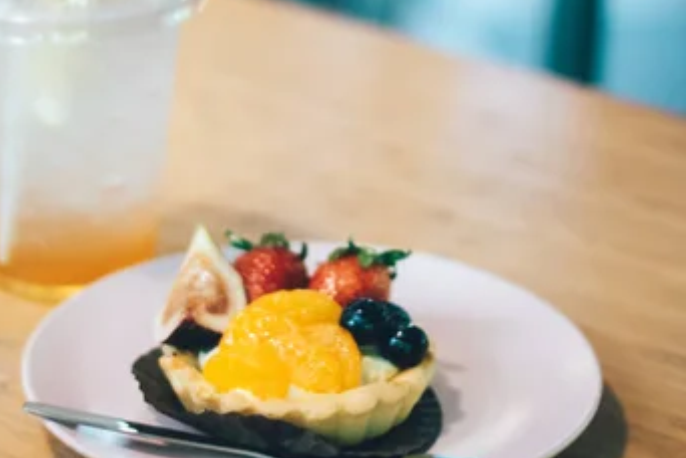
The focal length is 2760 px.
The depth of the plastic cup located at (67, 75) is 91.9 cm.
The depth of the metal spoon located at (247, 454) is 80.5 cm.
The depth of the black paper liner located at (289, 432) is 80.0 cm.
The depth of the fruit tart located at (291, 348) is 81.2 cm.
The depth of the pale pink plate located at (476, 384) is 86.3 cm.
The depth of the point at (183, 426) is 82.6 cm.
